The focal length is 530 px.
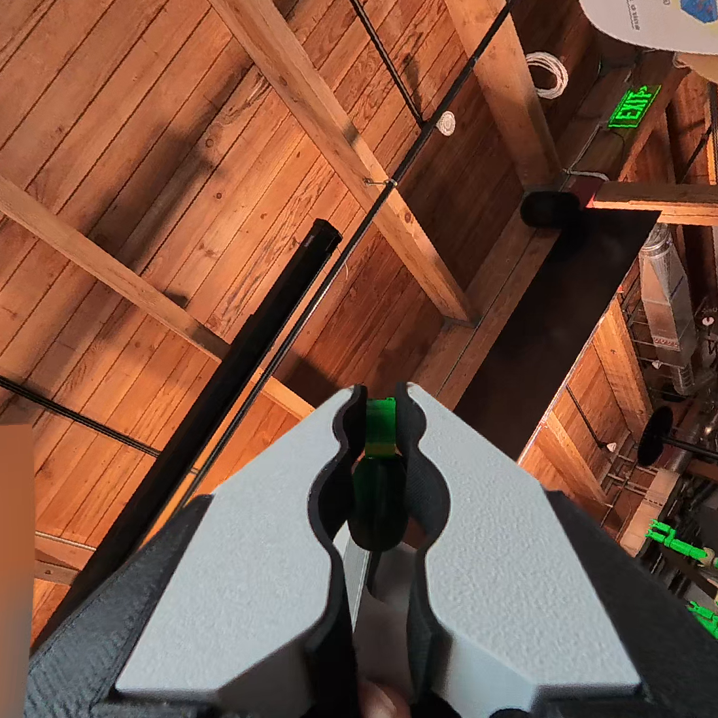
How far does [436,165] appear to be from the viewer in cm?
361.2

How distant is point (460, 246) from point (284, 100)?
1619 mm

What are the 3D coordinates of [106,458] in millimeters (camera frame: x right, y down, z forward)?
(-1249, 514, 2647)

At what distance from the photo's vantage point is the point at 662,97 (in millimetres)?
4086

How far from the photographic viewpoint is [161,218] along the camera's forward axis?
2591 millimetres

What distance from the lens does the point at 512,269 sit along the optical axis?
12.941 ft

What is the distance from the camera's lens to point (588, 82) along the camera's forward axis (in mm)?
4453

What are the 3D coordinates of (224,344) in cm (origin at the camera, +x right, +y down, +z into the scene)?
(-63.4, -5.0, 259.6)

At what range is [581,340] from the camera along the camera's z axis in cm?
329.4

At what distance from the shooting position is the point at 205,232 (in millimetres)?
2741

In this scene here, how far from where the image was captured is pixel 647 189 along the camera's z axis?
364.1cm

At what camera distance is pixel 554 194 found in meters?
3.654

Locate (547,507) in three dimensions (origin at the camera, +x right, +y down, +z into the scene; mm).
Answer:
(33, 26, 87)
